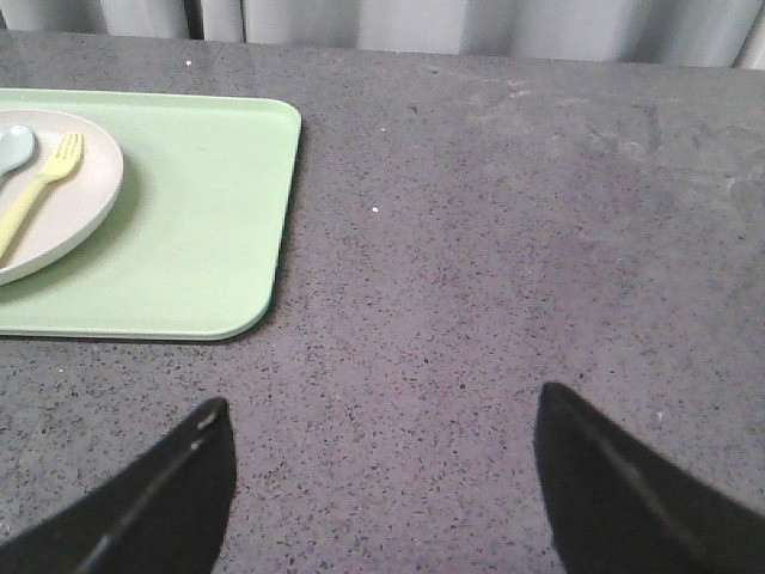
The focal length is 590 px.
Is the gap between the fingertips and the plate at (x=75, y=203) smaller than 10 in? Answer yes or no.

No.

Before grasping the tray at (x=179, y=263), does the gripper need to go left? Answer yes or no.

Yes.

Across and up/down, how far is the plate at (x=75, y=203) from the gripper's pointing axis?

9.1 in left and 1.4 in down.

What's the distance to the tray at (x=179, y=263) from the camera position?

16.0 in.

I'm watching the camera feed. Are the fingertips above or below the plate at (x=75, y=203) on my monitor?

Below.

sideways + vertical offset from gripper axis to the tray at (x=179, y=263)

5.6 in left and 2.6 in down.

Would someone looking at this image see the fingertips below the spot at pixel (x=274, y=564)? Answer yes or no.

No.

